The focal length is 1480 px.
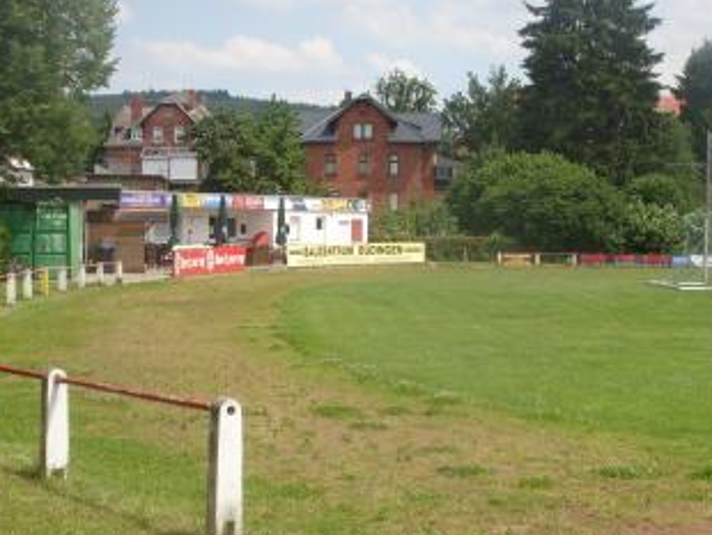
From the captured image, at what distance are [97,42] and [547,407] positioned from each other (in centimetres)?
3748

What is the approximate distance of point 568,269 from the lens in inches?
2937

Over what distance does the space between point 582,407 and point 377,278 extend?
43.4 m

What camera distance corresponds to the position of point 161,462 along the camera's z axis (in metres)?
14.2

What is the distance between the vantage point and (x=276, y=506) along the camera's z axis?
11894 millimetres

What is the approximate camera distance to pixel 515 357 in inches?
1010

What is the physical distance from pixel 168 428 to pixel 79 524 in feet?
19.6

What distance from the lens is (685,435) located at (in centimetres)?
1601

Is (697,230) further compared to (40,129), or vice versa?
(697,230)

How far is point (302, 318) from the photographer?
117 ft

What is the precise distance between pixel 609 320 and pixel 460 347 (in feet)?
29.5

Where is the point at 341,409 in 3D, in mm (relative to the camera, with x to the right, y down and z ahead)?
(-184, 1757, 18198)

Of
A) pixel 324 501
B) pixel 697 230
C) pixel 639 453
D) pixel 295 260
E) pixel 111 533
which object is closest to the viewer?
pixel 111 533

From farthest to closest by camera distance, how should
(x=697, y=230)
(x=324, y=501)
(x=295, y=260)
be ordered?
1. (x=295, y=260)
2. (x=697, y=230)
3. (x=324, y=501)

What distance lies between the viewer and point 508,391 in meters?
20.3

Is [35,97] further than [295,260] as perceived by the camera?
No

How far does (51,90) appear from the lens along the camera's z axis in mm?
50406

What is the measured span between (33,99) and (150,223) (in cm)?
2910

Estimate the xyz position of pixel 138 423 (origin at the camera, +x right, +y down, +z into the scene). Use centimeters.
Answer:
(-247, 178, 1688)

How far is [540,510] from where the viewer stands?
11649 mm

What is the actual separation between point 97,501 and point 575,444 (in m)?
5.63

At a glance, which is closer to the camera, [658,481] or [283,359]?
[658,481]

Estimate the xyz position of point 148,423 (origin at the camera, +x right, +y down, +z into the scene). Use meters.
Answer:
(-2.37, 1.78, 16.89)
